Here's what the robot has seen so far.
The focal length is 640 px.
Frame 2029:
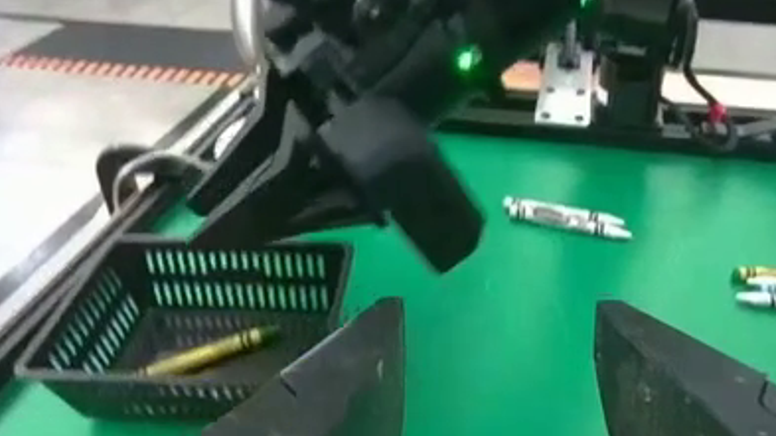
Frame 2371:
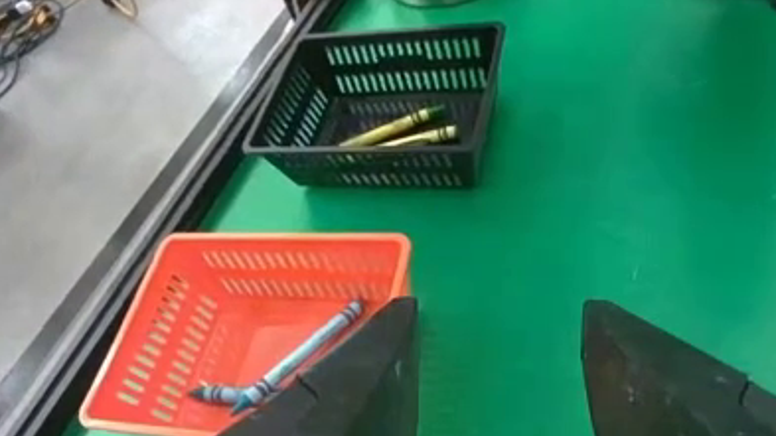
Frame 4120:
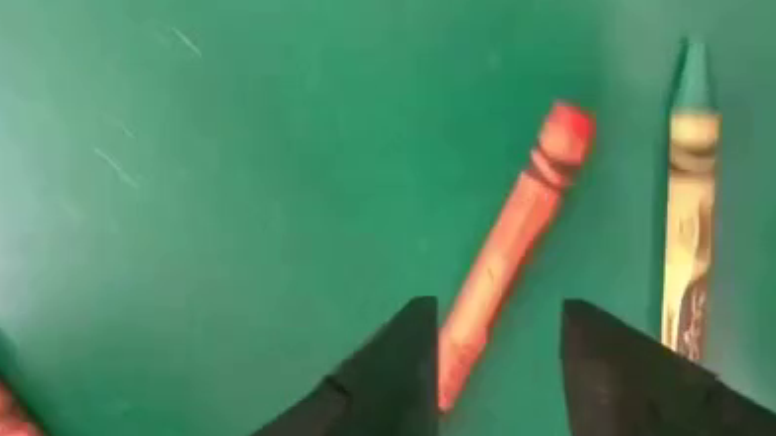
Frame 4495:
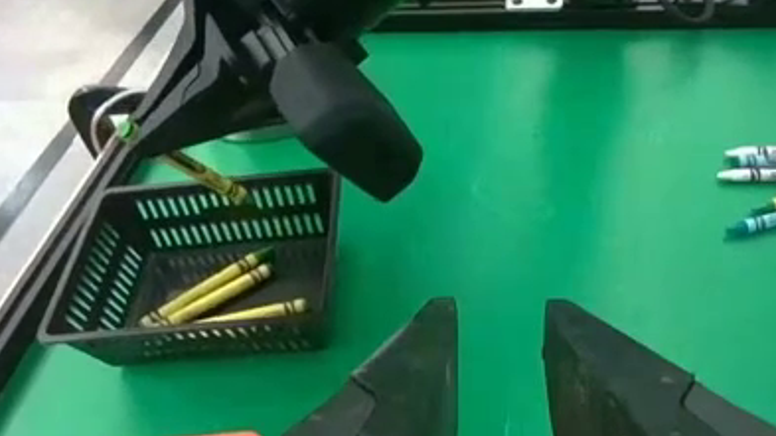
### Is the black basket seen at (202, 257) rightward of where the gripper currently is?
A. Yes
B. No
B

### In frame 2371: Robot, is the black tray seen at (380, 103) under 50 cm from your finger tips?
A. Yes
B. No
A

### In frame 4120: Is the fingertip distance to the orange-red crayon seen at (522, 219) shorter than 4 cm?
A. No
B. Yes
B

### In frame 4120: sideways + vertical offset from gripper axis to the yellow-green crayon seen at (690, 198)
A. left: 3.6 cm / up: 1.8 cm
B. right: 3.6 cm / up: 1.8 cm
B

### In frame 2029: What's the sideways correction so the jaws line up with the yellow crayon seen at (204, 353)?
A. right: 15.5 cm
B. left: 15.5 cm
B

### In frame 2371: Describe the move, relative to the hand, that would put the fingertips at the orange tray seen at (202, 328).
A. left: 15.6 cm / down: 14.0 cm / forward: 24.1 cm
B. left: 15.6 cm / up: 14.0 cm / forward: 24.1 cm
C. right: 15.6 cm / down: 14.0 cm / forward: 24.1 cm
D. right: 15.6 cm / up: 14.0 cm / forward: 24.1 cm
A

